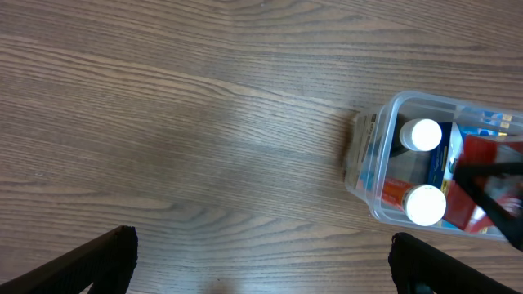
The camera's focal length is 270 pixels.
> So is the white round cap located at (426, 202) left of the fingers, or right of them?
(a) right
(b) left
a
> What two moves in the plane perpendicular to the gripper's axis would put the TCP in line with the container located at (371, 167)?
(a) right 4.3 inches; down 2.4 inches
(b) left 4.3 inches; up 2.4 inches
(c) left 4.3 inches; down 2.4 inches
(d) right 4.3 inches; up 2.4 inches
a
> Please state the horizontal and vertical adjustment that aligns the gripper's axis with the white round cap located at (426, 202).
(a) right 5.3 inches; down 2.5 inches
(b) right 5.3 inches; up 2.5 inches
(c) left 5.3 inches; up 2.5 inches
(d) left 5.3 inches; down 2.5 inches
a
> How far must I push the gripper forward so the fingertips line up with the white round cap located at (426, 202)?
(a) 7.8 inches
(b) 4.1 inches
b
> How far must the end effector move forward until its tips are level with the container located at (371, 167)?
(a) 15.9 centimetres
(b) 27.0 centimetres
a
